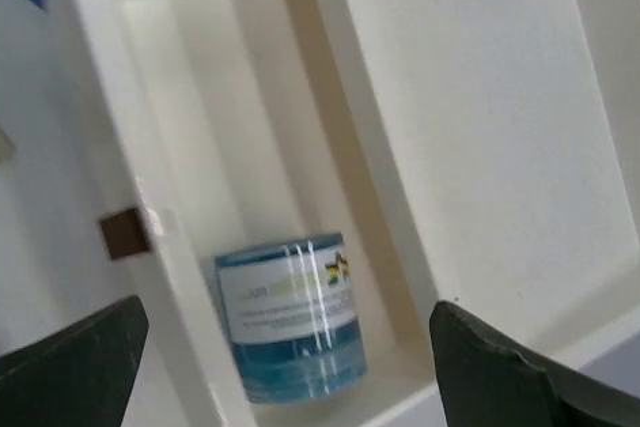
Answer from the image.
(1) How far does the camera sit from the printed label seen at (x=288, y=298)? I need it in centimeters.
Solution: The depth of the printed label seen at (x=288, y=298) is 22.9 centimeters.
